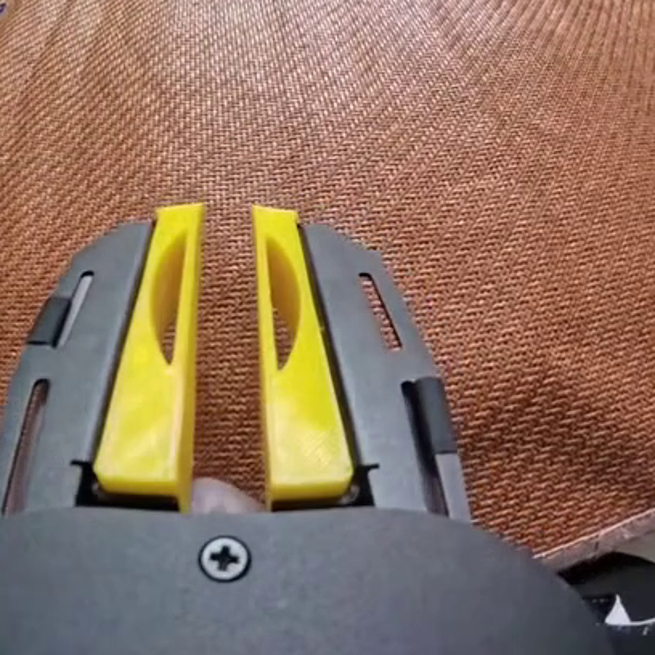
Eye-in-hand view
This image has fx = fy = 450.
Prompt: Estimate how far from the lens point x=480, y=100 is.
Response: 58.4 cm

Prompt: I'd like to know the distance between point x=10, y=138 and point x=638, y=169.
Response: 96.6 cm

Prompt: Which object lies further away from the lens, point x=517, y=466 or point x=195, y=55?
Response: point x=195, y=55

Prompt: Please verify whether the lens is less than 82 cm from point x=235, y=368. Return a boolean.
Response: true

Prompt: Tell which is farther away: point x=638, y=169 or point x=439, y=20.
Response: point x=439, y=20

